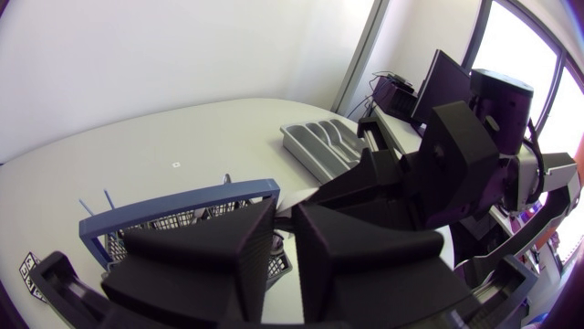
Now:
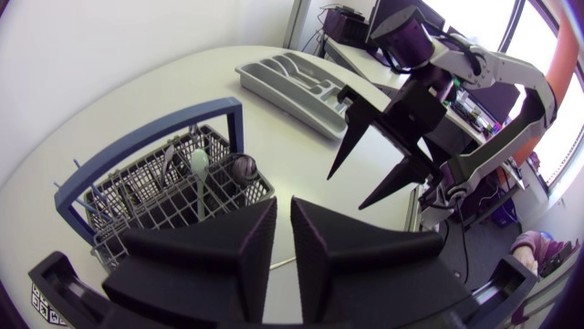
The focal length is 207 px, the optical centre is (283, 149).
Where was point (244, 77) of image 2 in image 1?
[286, 138]
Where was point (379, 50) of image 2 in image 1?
[422, 125]
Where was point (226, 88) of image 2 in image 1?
[267, 144]
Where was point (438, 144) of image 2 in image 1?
[462, 225]
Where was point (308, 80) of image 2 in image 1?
[349, 152]
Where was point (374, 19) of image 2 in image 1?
[423, 93]
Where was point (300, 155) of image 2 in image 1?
hidden
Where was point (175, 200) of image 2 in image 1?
hidden
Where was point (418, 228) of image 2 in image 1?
hidden
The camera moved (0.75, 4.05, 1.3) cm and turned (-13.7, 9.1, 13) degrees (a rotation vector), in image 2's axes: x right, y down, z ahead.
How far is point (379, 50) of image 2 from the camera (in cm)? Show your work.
In image 1: (422, 125)
Lens distortion: too large to triangulate
Estimated depth ≈ 132.0 cm
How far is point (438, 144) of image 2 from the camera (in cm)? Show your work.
In image 1: (462, 225)
Lens distortion: too large to triangulate
Estimated depth ≈ 182.0 cm
